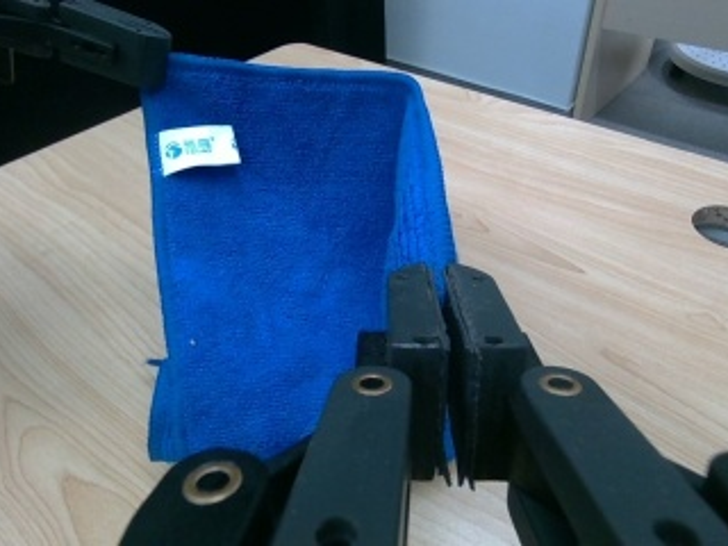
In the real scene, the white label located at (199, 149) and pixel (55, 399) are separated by 0.17m, point to point.
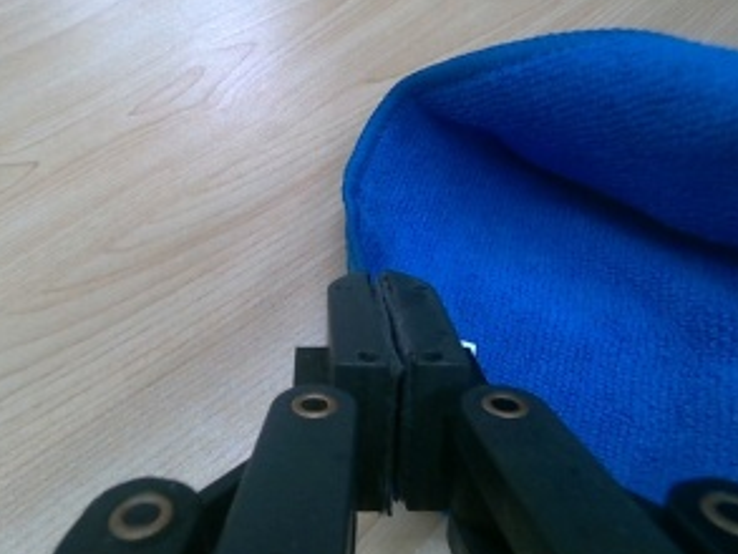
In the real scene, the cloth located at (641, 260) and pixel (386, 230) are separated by 0.07m, point to point.
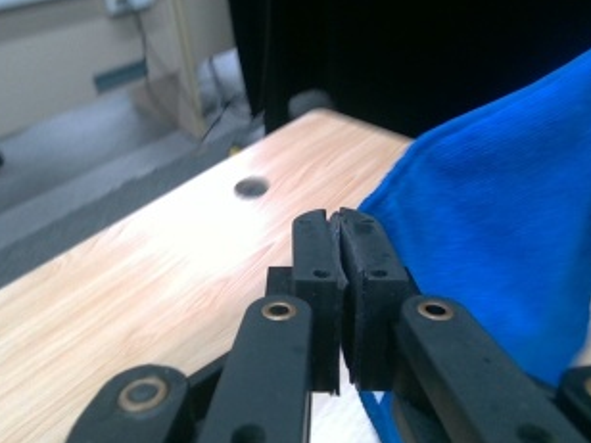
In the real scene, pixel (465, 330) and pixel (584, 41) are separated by 1.21m, point to point.
